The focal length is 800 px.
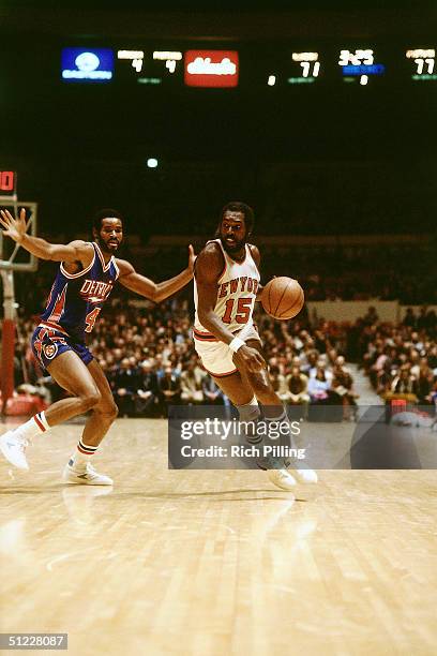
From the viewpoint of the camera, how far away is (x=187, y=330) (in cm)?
1627

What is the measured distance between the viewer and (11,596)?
8.25 feet

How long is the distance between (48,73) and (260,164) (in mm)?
8102

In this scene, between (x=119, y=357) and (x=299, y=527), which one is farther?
(x=119, y=357)

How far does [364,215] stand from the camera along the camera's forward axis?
23.1 meters

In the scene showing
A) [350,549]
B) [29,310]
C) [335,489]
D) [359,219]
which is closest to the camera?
[350,549]

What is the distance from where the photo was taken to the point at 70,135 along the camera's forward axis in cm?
1862

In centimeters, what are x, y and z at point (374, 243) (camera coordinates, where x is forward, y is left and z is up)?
(2277, -445, 240)

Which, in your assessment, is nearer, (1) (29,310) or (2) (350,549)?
(2) (350,549)

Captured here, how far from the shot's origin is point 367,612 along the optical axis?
243 cm

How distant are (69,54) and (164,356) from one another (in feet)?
22.6

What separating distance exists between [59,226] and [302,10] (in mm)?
9201

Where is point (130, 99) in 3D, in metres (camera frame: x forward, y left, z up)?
(17.70, 1.96, 5.07)

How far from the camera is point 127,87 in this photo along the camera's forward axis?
17.1 metres

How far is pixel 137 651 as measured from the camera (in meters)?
2.06

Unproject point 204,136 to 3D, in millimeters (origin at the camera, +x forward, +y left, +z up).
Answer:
(18609, 337, 4458)

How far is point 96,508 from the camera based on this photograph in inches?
173

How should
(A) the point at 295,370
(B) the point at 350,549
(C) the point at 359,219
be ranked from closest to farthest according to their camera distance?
1. (B) the point at 350,549
2. (A) the point at 295,370
3. (C) the point at 359,219

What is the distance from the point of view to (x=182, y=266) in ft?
71.3

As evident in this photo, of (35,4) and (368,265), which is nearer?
(35,4)

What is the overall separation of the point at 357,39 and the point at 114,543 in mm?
14764

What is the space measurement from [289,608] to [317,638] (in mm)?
286

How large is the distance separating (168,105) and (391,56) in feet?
16.3
